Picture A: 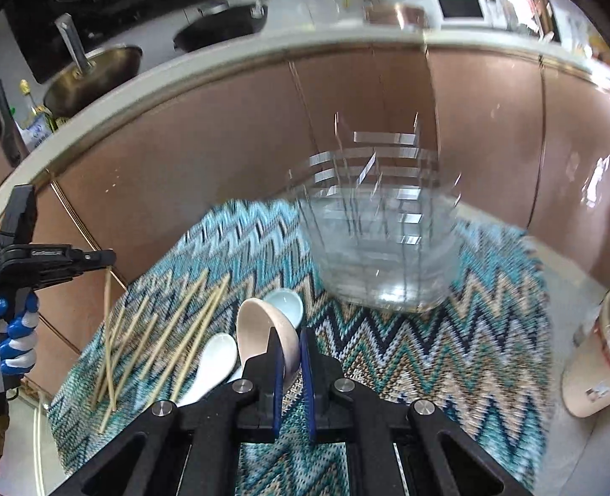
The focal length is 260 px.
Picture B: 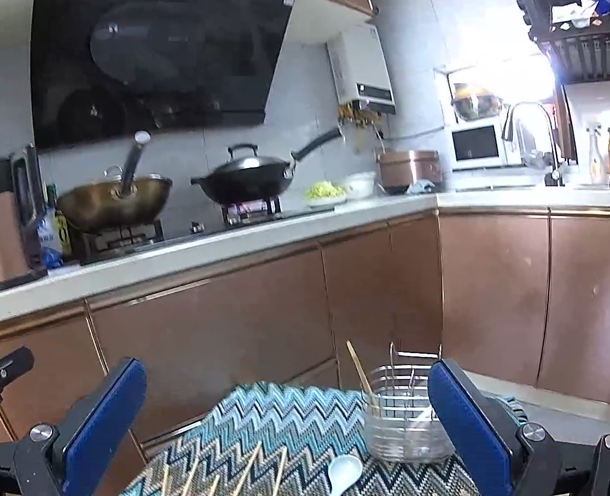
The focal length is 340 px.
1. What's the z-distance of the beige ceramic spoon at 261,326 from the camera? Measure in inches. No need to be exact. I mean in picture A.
The depth is 5 in.
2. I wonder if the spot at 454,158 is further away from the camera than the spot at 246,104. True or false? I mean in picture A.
true
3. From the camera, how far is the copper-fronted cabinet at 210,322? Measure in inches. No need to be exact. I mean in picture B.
Maybe 26 in.
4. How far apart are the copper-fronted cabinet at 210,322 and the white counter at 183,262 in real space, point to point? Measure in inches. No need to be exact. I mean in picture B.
roughly 6 in
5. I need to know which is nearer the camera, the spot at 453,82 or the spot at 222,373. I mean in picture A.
The spot at 222,373 is in front.
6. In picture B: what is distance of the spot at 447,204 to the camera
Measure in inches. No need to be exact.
Approximately 46 in.
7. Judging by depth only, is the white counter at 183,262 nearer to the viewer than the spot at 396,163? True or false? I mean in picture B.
true
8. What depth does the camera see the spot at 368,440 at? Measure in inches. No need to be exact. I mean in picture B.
The camera is 18 in from the spot at 368,440.
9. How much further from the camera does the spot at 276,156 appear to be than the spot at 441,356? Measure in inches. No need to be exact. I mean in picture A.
Around 16 in, I think.
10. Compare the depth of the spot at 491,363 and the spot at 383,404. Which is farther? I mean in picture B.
The spot at 491,363 is further.
